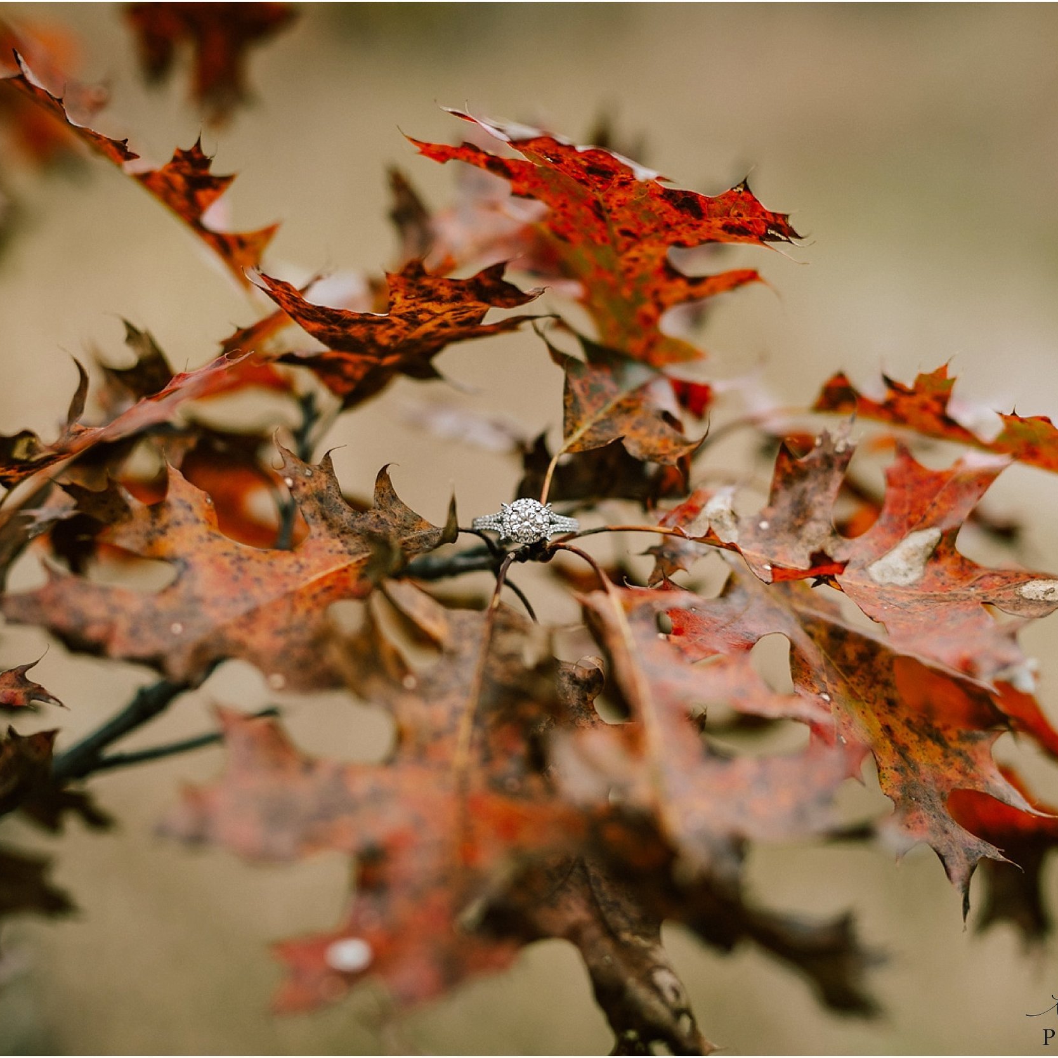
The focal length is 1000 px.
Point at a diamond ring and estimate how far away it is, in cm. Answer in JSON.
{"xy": [526, 522], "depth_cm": 17.0}
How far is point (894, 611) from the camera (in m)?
0.167
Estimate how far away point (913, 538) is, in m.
0.180
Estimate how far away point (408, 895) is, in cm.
12.1
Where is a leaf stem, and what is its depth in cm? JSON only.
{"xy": [165, 749], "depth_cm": 21.1}
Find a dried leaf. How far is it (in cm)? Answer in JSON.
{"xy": [233, 583], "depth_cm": 14.6}
